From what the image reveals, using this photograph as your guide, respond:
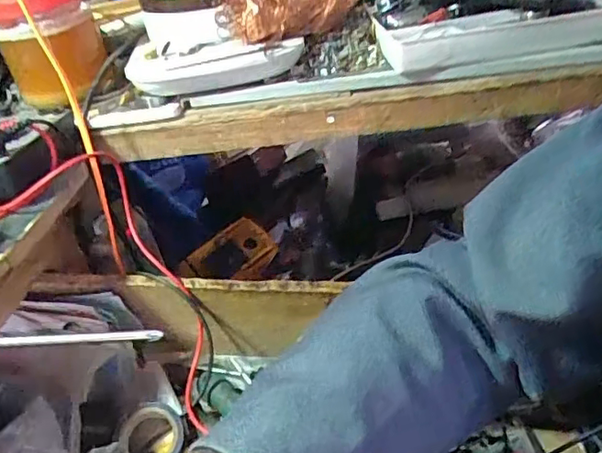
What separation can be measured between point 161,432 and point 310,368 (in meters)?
0.205

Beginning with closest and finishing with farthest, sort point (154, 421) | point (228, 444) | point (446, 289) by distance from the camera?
point (228, 444), point (446, 289), point (154, 421)

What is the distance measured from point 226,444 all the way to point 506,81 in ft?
1.199

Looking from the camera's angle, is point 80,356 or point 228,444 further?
point 80,356

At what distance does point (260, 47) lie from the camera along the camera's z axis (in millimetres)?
522

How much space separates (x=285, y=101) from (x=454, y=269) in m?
0.233

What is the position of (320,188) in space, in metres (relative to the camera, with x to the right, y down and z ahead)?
(0.033, -0.062, 0.949)

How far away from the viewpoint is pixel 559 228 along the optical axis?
11.87 inches

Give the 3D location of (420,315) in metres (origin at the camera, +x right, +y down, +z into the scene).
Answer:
(0.070, 0.052, 0.336)

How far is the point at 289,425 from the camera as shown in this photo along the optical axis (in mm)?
274

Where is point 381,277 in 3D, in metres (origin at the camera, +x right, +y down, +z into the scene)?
(0.052, 0.033, 0.377)

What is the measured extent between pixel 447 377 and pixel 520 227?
0.094m

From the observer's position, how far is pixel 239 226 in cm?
88.2

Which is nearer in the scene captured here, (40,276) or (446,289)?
(446,289)

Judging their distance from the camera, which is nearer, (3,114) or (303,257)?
(3,114)

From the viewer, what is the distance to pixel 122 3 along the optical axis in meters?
0.679

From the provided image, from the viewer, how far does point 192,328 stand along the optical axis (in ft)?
1.624

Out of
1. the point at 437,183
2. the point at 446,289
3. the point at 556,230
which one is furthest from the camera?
the point at 437,183

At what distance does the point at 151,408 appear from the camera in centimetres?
44.5

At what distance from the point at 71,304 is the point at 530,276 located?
0.354m

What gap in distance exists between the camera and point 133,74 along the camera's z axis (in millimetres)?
514

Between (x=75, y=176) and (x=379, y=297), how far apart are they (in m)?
0.287

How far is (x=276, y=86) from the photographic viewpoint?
1.691 ft
